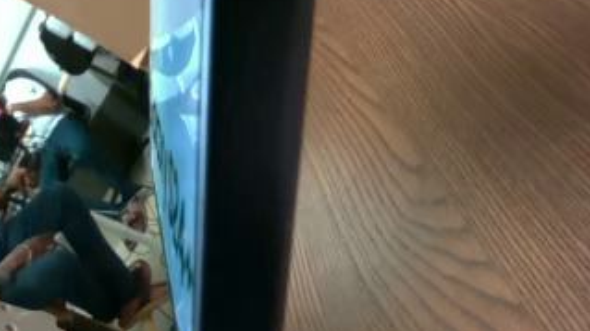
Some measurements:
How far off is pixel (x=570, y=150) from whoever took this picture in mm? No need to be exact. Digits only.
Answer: 337
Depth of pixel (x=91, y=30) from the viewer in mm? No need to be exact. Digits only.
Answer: 779
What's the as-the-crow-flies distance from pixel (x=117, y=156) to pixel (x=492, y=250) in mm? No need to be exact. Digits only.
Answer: 3424
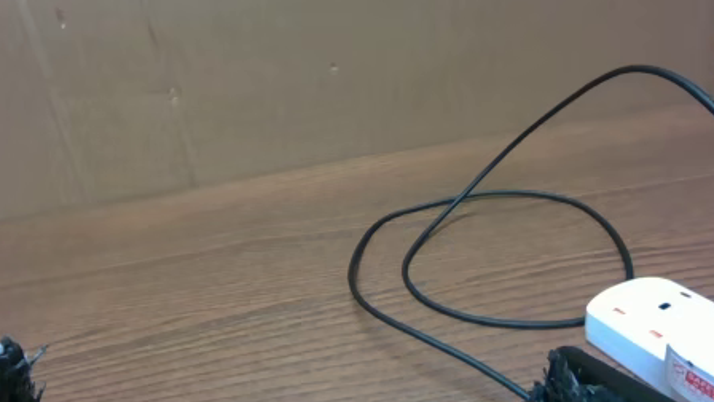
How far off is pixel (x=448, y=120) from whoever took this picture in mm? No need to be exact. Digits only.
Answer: 633
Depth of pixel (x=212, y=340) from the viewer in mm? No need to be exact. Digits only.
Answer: 383
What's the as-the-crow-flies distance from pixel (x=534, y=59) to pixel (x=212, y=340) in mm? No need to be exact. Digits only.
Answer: 466
